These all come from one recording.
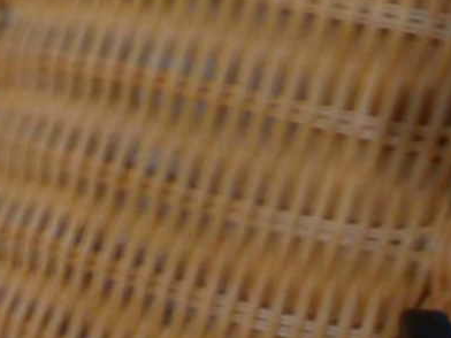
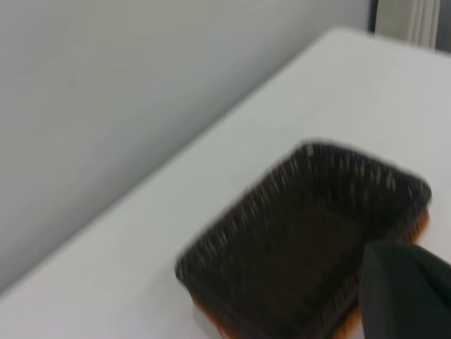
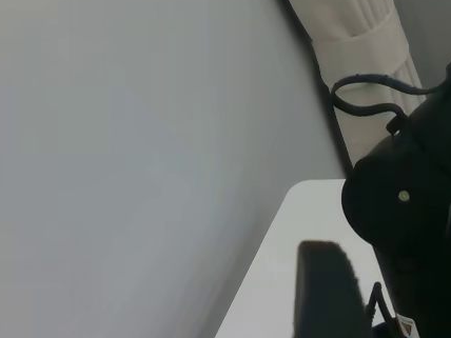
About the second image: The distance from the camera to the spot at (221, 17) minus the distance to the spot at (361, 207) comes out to 15.9cm.
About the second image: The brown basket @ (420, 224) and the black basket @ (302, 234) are 17.2cm apart.
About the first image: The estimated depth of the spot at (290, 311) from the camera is 16.1cm.
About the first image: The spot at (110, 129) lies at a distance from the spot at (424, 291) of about 8.3cm.
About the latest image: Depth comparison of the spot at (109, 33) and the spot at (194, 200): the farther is the spot at (194, 200).
